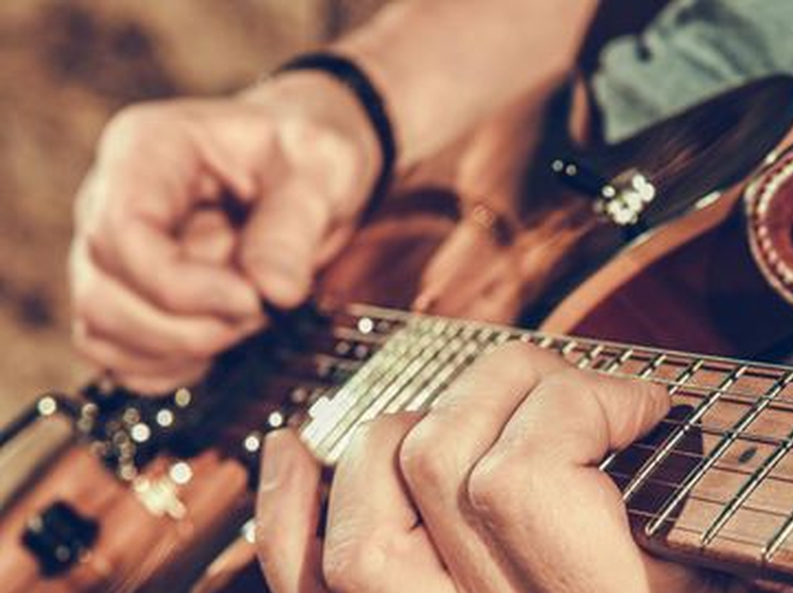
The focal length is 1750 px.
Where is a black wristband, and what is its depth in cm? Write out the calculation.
Location: (365, 102)
Endpoints: (321, 51), (394, 170)
Apparent size = √((394 − 321)² + (170 − 51)²) = 140 px
True size ≈ 4.9 cm
Distance from the camera = focal length × true size / apparent size = 1750 × 4.9 / 140 = 61.2 cm
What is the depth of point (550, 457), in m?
0.380
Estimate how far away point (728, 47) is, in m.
0.552
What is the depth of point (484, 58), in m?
0.638
